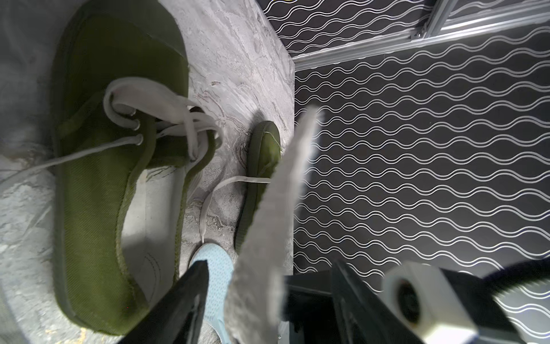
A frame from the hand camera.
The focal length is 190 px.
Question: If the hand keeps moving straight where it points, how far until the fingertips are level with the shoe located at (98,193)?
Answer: about 0.051 meters

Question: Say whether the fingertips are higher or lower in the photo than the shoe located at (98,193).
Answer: lower

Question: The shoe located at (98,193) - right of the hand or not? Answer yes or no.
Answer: no

